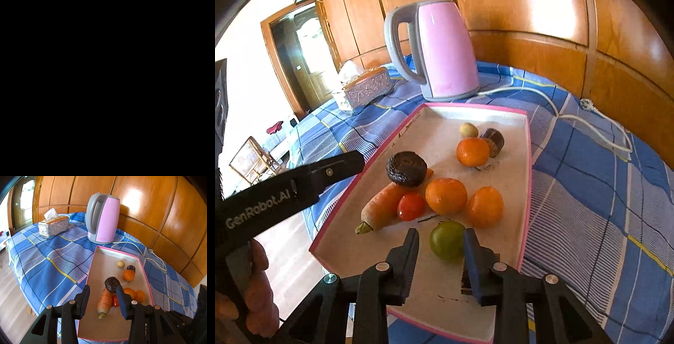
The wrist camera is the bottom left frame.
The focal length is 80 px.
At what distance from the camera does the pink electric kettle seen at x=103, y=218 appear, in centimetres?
The estimated depth of the pink electric kettle seen at x=103, y=218 from the camera is 29.4 centimetres.

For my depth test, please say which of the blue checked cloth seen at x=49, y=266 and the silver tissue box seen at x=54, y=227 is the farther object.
In terms of distance to the camera, between the blue checked cloth seen at x=49, y=266 and the silver tissue box seen at x=54, y=227 the larger belongs to the silver tissue box.

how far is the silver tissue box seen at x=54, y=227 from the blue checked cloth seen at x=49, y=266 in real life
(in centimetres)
Taking depth into account, the blue checked cloth seen at x=49, y=266 and the silver tissue box seen at x=54, y=227 are 24.9 centimetres apart.

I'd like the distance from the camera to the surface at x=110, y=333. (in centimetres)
From where the picture was taken, the surface at x=110, y=333 is about 12.6 centimetres away.

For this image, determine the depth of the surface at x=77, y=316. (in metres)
The z-distance from the camera to the surface at x=77, y=316 is 0.062 metres.

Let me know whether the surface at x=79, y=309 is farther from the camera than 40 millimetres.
yep

